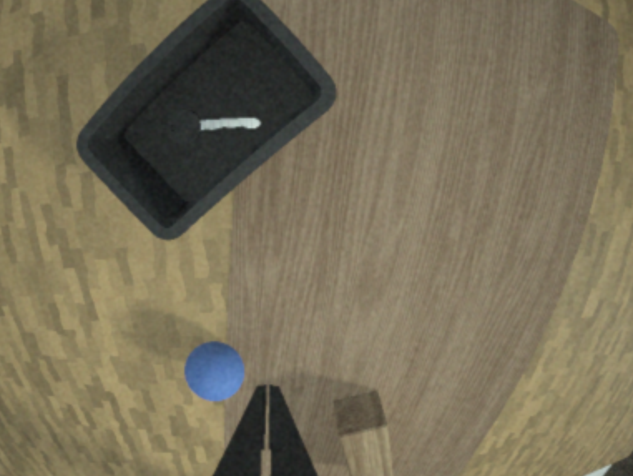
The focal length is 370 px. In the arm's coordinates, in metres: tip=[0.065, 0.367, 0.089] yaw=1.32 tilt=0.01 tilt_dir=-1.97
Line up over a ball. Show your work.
Ball: pixel (215, 371)
Spot straight below the gripper: (272, 254)
Gap right in the picture ≈ -0.036 m
Gap up in the picture ≈ -0.068 m
Picture right, in the arm's axes = (cos(yaw), sin(yaw)) = (cos(1.32), sin(1.32)) = (0.248, 0.969)
Picture up, in the arm's axes = (-sin(yaw), cos(yaw)) = (-0.969, 0.248)
Move = gap right × picture right + gap up × picture up = -0.036 × (0.248, 0.969) + (-0.068) × (-0.969, 0.248) = (0.057, -0.052) m
Goal = tip + move = (0.065, 0.367) + (0.057, -0.052) = (0.122, 0.315) m
Length of the move = √(0.057² + (-0.052)²) = 0.077 m
Lined up already (within 0.02 m)? 0.077 ≥ 0.02, so no
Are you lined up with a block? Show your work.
Block: pixel (366, 443)
Spot straight below the gripper: (272, 254)
Gap right in the picture ≈ 0.077 m
Gap up in the picture ≈ -0.139 m
Picture right, in the arm's axes = (cos(yaw), sin(yaw)) = (cos(1.32), sin(1.32)) = (0.248, 0.969)
Picture up, in the arm's axes = (-sin(yaw), cos(yaw)) = (-0.969, 0.248)
Move = gap right × picture right + gap up × picture up = 0.077 × (0.248, 0.969) + (-0.139) × (-0.969, 0.248) = (0.154, 0.040) m
Goal = tip + move = (0.065, 0.367) + (0.154, 0.040) = (0.219, 0.407) m
Length of the move = √(0.154² + 0.040²) = 0.159 m
Lined up (within 0.02 m)? 0.159 ≥ 0.02, so no
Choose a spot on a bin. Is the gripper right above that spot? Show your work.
Bin: pixel (211, 94)
Spot straight below the gripper: (272, 254)
Gap right in the picture ≈ -0.037 m
Gap up in the picture ≈ 0.100 m
Picture right, in the arm's axes = (cos(yaw), sin(yaw)) = (cos(1.32), sin(1.32)) = (0.248, 0.969)
Picture up, in the arm's axes = (-sin(yaw), cos(yaw)) = (-0.969, 0.248)
Move = gap right × picture right + gap up × picture up = -0.037 × (0.248, 0.969) + 0.100 × (-0.969, 0.248) = (-0.106, -0.011) m
Goal = tip + move = (0.065, 0.367) + (-0.106, -0.011) = (-0.041, 0.356) m
Length of the move = √((-0.106)² + (-0.011)²) = 0.107 m
Lined up (within 0.02 m)? 0.107 ≥ 0.02, so no
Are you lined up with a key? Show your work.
Key: pixel (195, 125)
Spot straight below the gripper: (272, 254)
Gap right in the picture ≈ -0.046 m
Gap up in the picture ≈ 0.081 m
Picture right, in the arm's axes = (cos(yaw), sin(yaw)) = (cos(1.32), sin(1.32)) = (0.248, 0.969)
Picture up, in the arm's axes = (-sin(yaw), cos(yaw)) = (-0.969, 0.248)
Move = gap right × picture right + gap up × picture up = -0.046 × (0.248, 0.969) + 0.081 × (-0.969, 0.248) = (-0.090, -0.024) m
Goal = tip + move = (0.065, 0.367) + (-0.090, -0.024) = (-0.025, 0.343) m
Length of the move = √((-0.090)² + (-0.024)²) = 0.093 m
Lined up (within 0.02 m)? 0.093 ≥ 0.02, so no
